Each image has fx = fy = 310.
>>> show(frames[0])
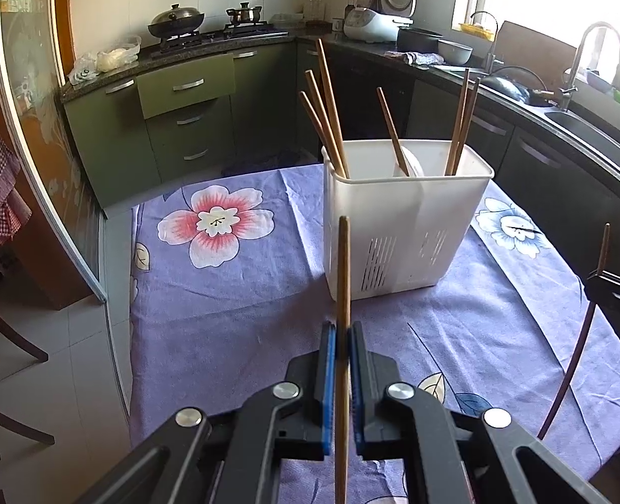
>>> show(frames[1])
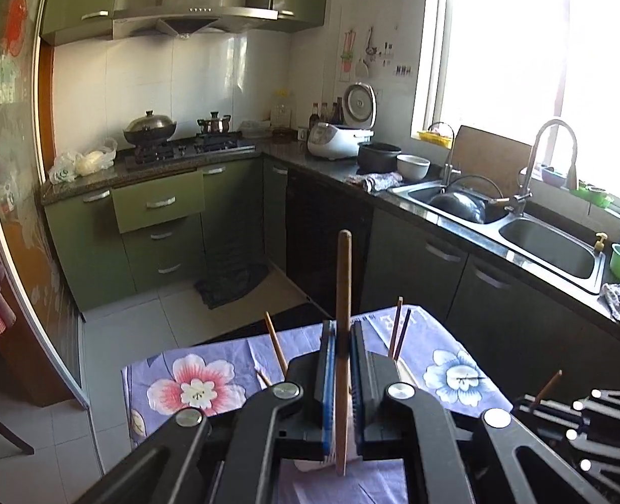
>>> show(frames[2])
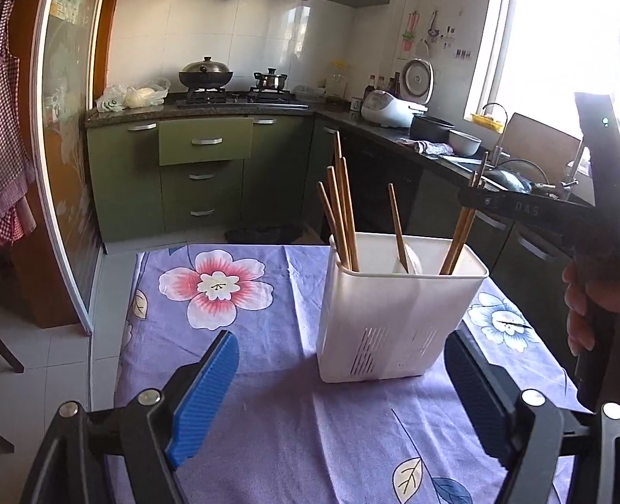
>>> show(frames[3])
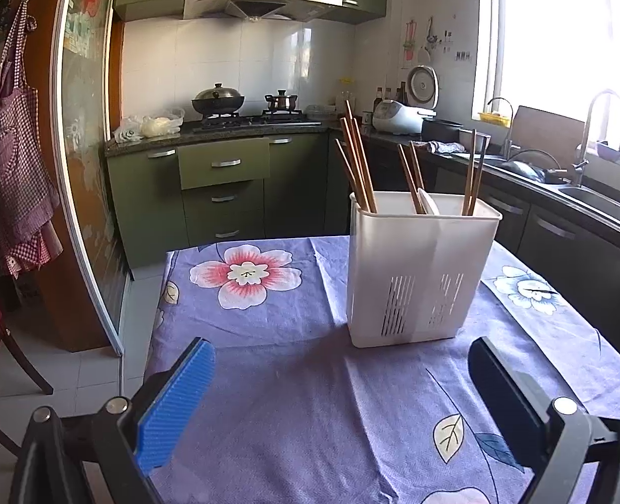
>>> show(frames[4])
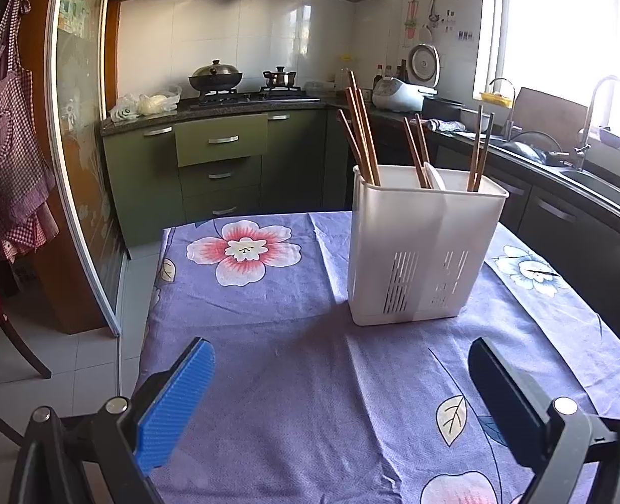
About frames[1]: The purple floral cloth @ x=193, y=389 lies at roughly 17.8 in from the camera.
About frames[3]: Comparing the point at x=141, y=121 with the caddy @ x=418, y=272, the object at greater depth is the point at x=141, y=121.
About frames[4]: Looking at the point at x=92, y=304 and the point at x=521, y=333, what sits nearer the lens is the point at x=521, y=333.
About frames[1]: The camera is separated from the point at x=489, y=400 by 16.8 in.
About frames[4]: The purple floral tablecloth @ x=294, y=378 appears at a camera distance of 10.4 in.
